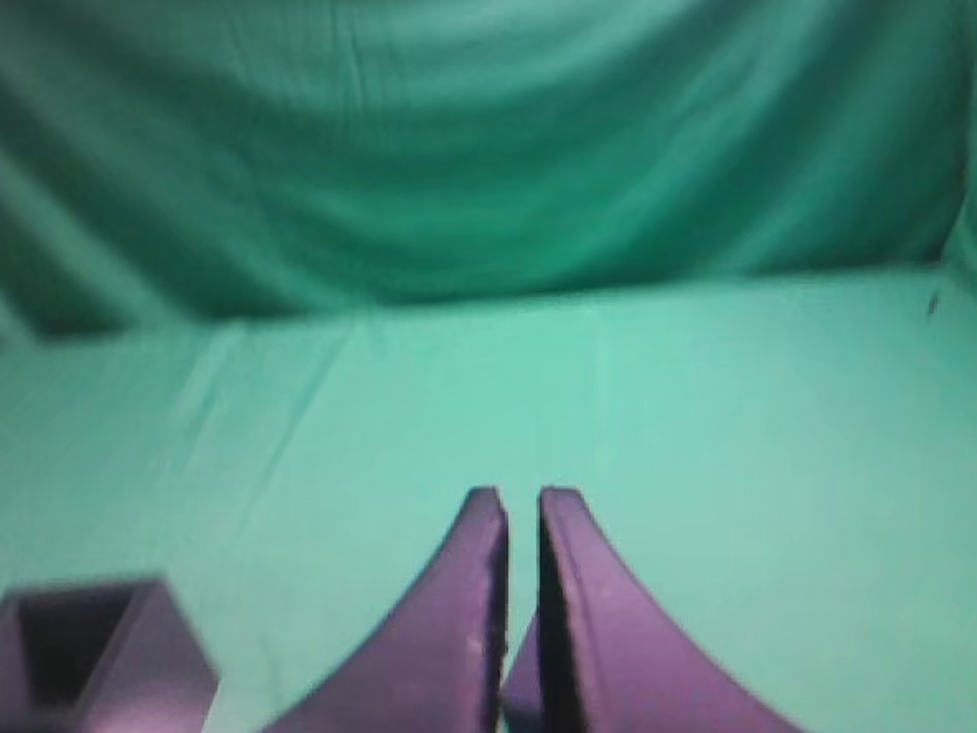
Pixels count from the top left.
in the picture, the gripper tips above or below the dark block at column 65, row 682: above
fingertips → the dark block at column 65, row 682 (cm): 39
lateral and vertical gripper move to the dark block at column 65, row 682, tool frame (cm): 22 left, 26 down
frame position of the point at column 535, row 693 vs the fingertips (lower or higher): lower
